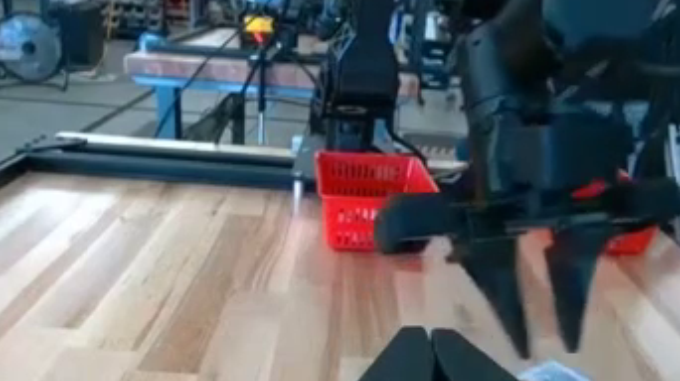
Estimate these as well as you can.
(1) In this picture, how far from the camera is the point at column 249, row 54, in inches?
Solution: approx. 74.7 inches
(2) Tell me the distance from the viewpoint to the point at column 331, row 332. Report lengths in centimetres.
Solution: approx. 46.4 centimetres
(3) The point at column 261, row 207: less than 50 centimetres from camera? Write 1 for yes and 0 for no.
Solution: 0
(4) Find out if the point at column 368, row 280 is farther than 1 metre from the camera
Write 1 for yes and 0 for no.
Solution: 0
